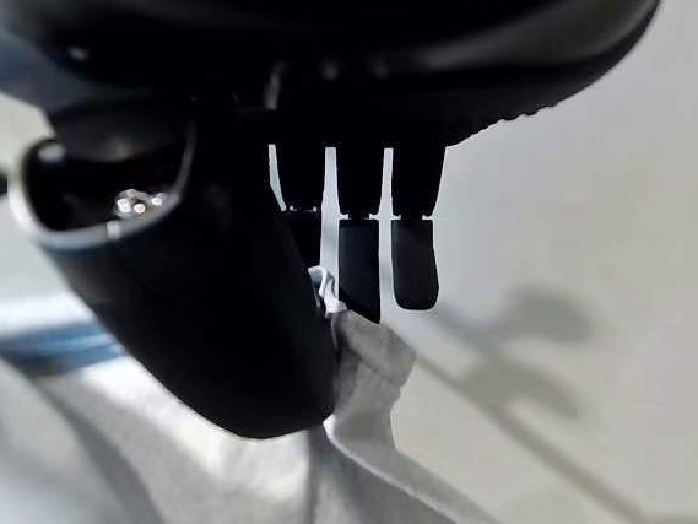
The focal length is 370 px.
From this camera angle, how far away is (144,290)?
0.195ft

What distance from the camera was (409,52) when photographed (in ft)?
0.20

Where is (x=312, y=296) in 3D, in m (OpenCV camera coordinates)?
(-0.008, 0.008, 0.081)

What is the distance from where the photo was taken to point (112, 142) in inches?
2.20

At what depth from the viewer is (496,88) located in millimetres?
72

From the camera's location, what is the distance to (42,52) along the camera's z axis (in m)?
0.05

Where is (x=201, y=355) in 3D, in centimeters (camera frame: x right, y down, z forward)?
(-2.9, 1.8, 7.1)

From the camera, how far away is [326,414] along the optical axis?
0.318 ft

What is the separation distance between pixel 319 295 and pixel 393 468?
64 millimetres

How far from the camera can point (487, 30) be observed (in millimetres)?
57

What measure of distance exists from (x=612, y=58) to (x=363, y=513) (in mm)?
209

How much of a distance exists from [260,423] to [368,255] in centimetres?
6.9

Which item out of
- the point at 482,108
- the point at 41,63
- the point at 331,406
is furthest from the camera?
the point at 331,406

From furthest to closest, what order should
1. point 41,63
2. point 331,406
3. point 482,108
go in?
point 331,406 > point 482,108 > point 41,63

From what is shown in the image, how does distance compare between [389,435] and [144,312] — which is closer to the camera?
[144,312]

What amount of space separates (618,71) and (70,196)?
1.105 ft

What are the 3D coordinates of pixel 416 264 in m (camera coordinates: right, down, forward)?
(0.025, 0.001, 0.141)

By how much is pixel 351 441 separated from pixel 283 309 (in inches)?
2.24

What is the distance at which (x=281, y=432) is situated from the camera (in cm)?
9.4

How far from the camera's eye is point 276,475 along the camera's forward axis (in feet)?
0.51

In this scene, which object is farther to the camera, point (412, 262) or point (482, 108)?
point (412, 262)

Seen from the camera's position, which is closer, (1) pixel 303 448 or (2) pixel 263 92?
(2) pixel 263 92

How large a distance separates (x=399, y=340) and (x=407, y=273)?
0.115 feet
